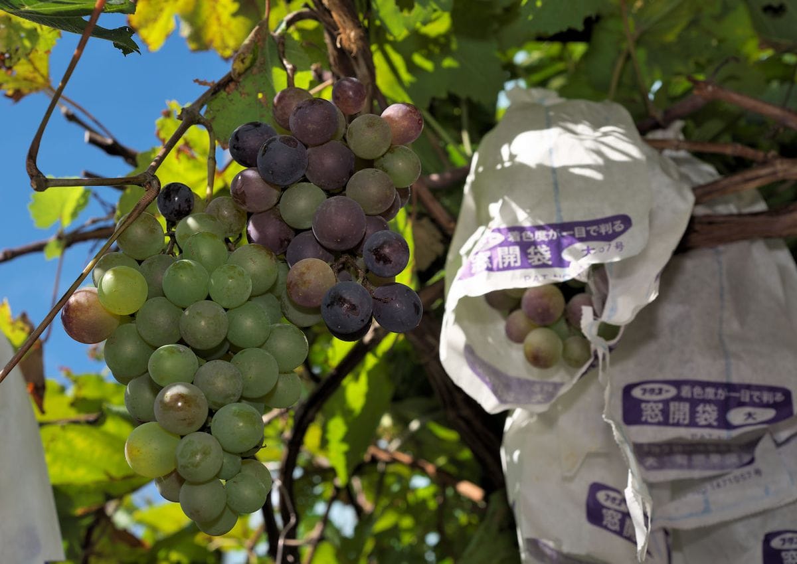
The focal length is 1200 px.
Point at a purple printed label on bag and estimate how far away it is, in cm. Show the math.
Location: (546, 244)
Edge pixels: (463, 265), (630, 227)
Size in pixels = sqrt((630 - 463)^2 + (265 - 227)^2) = 171 px
Real size: about 9.3 cm
Distance from the camera = focal length * real size / size in pixels = 1200 * 9.3 / 171 = 65.3 cm
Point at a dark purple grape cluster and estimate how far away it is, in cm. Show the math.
Location: (332, 204)
Edge pixels: (308, 92), (358, 336)
Size in pixels = sqrt((358 - 308)^2 + (336 - 92)^2) = 249 px
Real size: about 10.8 cm
Distance from the camera = focal length * real size / size in pixels = 1200 * 10.8 / 249 = 52.0 cm
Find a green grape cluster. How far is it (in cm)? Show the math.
Location: (195, 352)
Edge pixels: (169, 185), (224, 531)
Size in pixels = sqrt((224 - 169)^2 + (531 - 185)^2) = 350 px
Real size: about 14.3 cm
Distance from the camera = focal length * real size / size in pixels = 1200 * 14.3 / 350 = 49.0 cm
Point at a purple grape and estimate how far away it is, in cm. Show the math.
Location: (347, 307)
Edge pixels: (335, 332), (357, 283)
Size in pixels = sqrt((357 - 335)^2 + (332 - 283)^2) = 54 px
Real size: about 2.1 cm
Distance from the camera = focal length * real size / size in pixels = 1200 * 2.1 / 54 = 46.7 cm
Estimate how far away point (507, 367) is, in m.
0.702
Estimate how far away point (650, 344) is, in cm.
73.3
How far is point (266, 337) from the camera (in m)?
0.498
